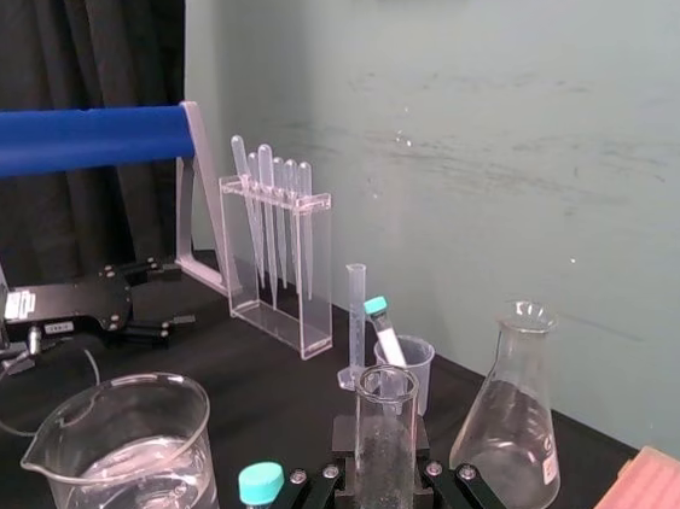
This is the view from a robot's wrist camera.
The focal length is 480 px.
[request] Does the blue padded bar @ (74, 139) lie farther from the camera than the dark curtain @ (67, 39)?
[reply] nope
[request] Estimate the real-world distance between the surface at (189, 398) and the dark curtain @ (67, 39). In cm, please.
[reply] approximately 95 centimeters
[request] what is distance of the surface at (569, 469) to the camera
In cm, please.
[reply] approximately 39 centimeters
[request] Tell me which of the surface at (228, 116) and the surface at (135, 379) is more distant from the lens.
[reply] the surface at (228, 116)
